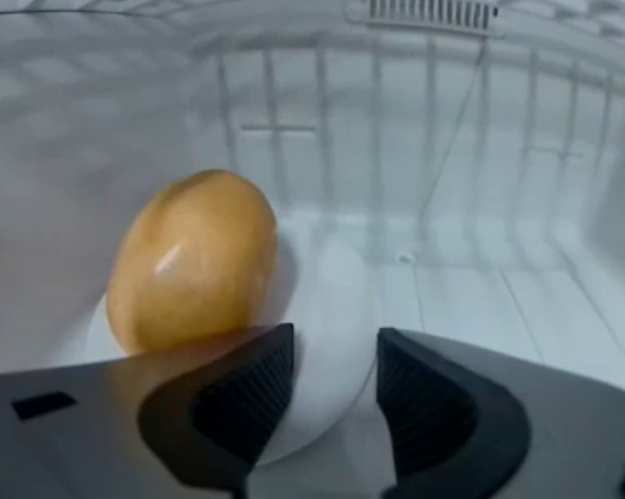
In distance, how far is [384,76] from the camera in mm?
140

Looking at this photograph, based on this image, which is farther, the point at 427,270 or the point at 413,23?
the point at 427,270

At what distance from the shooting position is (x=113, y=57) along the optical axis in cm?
9.9

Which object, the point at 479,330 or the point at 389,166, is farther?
the point at 389,166

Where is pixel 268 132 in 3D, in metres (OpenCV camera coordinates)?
(-0.033, -0.084, 0.176)

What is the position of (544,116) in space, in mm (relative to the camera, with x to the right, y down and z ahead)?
(164, -87, 126)

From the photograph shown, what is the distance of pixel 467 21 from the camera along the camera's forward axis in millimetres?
105

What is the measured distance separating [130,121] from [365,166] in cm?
15.7

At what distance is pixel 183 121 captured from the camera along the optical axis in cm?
16.9

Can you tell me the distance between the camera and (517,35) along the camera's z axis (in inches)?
3.96

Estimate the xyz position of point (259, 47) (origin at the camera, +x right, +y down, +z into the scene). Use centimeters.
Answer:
(-3.9, -13.2, 14.1)

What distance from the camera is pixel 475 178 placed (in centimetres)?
16.7

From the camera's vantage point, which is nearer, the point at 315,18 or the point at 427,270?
the point at 315,18

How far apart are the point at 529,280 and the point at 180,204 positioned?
0.723ft

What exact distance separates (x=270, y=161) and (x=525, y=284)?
0.21 m

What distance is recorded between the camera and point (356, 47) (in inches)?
5.19

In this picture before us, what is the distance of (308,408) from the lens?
0.12 metres

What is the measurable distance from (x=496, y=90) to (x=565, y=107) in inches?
2.32

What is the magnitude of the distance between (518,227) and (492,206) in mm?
34

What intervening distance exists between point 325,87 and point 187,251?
13.2 cm

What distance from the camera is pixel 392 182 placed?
0.18 m
